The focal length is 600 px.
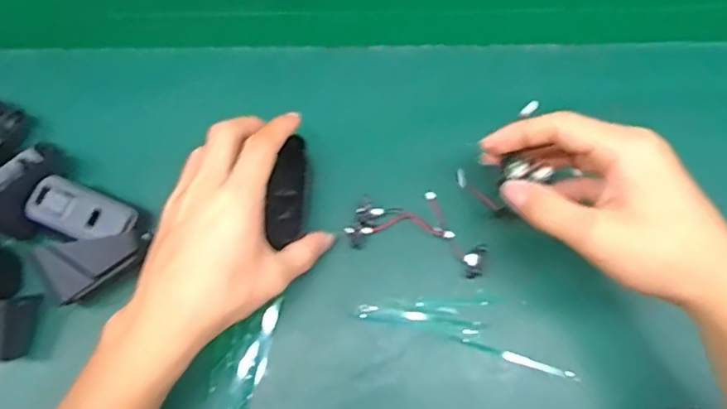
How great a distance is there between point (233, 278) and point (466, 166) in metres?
0.182

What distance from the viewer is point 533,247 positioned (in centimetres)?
41.0

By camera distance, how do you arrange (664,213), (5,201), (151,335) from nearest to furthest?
(664,213) → (151,335) → (5,201)

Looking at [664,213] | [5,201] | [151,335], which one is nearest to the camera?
[664,213]

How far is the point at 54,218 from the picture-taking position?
0.393 m

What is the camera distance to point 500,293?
404 millimetres

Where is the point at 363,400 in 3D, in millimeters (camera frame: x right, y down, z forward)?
(0, 127, 389)

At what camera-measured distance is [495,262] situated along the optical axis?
1.345 ft

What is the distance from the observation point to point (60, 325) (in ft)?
1.326

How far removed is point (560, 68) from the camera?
44.9 cm

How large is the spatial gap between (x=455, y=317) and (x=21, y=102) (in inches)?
13.88

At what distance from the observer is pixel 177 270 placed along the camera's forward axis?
0.329 metres

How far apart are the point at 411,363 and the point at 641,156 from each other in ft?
0.628

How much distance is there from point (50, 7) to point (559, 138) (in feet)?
1.778

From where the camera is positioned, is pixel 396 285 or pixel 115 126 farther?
pixel 115 126

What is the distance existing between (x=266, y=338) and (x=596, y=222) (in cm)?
22.1

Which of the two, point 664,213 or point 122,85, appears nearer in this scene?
point 664,213

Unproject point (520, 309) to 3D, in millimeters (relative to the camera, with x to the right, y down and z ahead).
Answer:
(105, 70, 401)

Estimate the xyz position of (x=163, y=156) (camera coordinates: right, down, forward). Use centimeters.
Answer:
(-14.9, -3.6, 44.7)

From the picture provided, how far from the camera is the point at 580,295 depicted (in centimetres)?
40.3

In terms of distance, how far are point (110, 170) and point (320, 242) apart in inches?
6.90

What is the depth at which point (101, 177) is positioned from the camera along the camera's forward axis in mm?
445

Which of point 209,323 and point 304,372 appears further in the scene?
point 304,372
